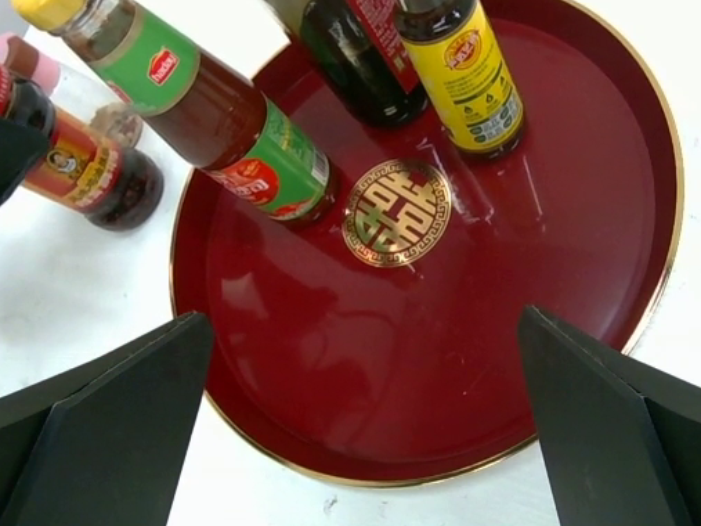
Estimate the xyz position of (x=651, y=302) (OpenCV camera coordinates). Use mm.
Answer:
(128, 17, 223)

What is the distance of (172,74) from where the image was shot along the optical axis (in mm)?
234

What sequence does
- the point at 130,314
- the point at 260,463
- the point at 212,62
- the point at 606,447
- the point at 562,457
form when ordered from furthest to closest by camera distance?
the point at 130,314 > the point at 260,463 > the point at 212,62 > the point at 562,457 > the point at 606,447

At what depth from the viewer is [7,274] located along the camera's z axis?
0.487m

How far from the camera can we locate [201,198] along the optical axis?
38.3 centimetres

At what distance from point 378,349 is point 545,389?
0.181m

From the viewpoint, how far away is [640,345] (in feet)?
0.798

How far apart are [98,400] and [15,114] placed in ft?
0.990

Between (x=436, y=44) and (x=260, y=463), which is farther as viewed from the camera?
(x=260, y=463)

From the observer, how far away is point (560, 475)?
0.370 ft

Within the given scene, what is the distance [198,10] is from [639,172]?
0.402 m

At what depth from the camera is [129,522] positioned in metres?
0.104

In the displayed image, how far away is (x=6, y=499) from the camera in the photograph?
0.236 ft

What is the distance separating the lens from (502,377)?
0.264 meters

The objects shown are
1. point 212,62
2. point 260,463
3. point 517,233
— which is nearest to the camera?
point 212,62

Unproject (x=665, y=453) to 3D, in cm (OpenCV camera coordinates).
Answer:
(4.2, 2.5, 7.0)

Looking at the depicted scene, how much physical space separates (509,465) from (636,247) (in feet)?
0.395

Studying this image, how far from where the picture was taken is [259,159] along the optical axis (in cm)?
28.3

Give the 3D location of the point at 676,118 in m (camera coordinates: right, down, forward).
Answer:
(0.168, -0.074, 0.267)

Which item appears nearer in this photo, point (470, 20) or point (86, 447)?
point (86, 447)

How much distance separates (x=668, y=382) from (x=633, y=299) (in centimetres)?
17.4

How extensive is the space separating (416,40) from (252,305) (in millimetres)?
195

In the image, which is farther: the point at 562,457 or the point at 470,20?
the point at 470,20
